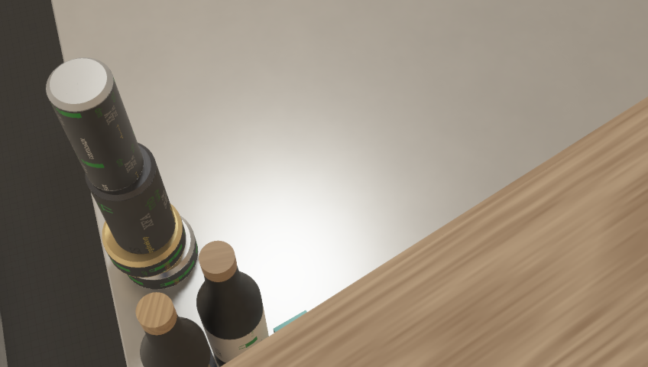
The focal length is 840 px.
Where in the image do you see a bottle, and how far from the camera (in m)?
(170, 336), 0.684 m

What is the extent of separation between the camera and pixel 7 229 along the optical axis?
6.199ft

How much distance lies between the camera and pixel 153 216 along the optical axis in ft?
2.669

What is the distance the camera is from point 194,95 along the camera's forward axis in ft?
3.460

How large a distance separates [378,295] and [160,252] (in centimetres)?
50.3

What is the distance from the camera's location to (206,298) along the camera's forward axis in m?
0.737

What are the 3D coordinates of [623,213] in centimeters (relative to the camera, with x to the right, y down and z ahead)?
(15.3, 1.5, 42.7)

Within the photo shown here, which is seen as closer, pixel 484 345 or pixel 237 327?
pixel 484 345

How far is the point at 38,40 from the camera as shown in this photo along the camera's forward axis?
2164 mm

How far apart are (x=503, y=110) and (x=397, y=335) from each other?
691mm

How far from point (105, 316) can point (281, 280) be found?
0.970m

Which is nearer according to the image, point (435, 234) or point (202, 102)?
point (435, 234)

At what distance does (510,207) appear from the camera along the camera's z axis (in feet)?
1.407

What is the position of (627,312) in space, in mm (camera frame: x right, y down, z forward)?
(145, 62, 400)

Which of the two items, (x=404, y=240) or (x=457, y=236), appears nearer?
(x=457, y=236)

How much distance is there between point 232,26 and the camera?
1111mm

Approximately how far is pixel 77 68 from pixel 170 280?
12.21 inches

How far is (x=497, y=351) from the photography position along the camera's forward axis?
0.391 meters
